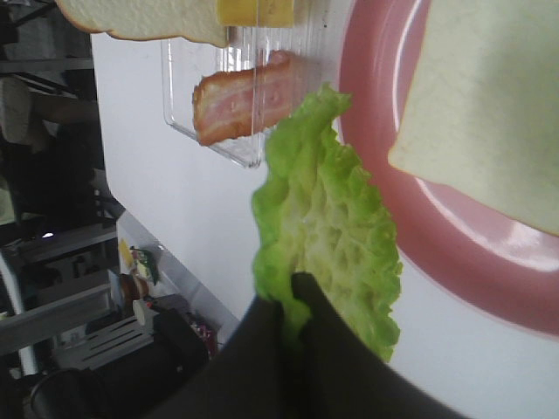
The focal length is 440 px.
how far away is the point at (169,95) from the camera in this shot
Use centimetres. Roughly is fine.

39 cm from the camera.

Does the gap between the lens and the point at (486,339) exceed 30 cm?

no

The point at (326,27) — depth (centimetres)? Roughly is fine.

Approximately 29 cm.

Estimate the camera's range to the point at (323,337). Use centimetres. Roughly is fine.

Depth: 8 cm.

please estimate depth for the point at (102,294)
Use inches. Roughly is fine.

58 in or so.

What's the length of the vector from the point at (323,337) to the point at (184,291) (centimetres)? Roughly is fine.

Estimated: 108 cm.

